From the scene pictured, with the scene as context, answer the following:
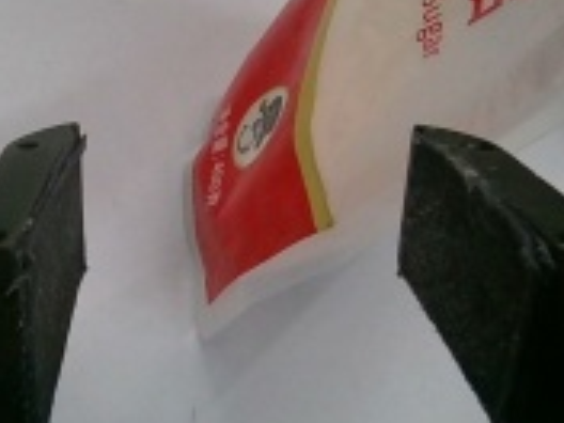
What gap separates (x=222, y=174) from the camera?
16.6 centimetres

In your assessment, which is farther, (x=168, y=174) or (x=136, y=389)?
(x=168, y=174)

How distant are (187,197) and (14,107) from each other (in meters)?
0.054

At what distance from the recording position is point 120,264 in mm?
177

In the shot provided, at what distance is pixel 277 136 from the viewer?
0.152 m

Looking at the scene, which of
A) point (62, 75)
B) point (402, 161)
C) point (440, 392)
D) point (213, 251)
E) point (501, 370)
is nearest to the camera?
point (501, 370)

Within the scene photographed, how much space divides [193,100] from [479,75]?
12.1cm

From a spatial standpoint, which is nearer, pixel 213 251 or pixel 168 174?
pixel 213 251

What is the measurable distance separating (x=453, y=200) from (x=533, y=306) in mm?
19

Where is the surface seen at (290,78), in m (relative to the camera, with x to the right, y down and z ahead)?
(0.001, -0.030, 0.158)

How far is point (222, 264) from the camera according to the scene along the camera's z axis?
15.7cm

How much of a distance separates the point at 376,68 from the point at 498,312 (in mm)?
67

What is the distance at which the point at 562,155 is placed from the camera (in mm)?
307

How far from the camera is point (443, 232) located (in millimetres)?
97

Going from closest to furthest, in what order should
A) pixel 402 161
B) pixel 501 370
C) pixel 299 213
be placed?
1. pixel 501 370
2. pixel 402 161
3. pixel 299 213

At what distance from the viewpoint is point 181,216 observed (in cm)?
19.4

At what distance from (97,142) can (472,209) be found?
0.125 metres

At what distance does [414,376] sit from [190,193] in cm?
8.6

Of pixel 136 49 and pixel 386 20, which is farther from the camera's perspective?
pixel 136 49

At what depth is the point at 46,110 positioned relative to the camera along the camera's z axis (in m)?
0.183

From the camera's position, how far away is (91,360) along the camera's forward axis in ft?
0.536

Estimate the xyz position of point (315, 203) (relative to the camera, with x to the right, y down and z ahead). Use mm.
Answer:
(6, -2, 139)

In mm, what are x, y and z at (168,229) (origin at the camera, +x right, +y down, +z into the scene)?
(-32, 5, 190)
